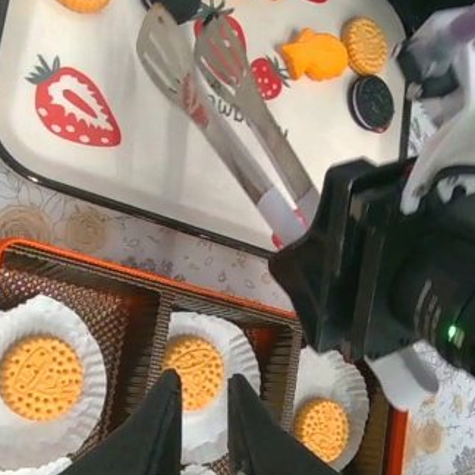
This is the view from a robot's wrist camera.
> Does the white fluted paper cup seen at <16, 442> need moving right or left to be centred horizontally in the frame?
right
> Which way along the image's horizontal axis does the strawberry-print tray seen at <90, 134> need to go to meet the white fluted paper cup? Reply with left or right.
left
> Using the yellow cookie seen at <365, 40> as the anchor, say whether the strawberry-print tray seen at <90, 134> is right or left of it in the image.
left
> Versus the orange-yellow cookie seen at <41, 368>, is the yellow cookie seen at <365, 40> closer or farther in camera depth?
farther
